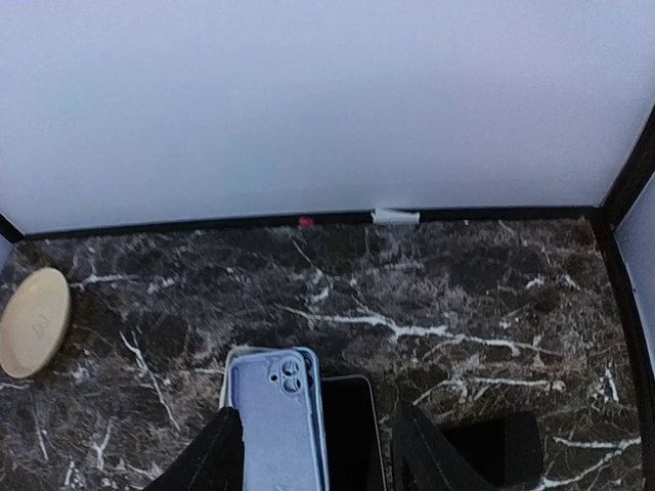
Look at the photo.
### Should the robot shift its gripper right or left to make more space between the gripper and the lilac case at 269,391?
Right

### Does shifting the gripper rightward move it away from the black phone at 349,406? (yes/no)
No

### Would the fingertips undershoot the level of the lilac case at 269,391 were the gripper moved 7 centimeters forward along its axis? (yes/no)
Yes

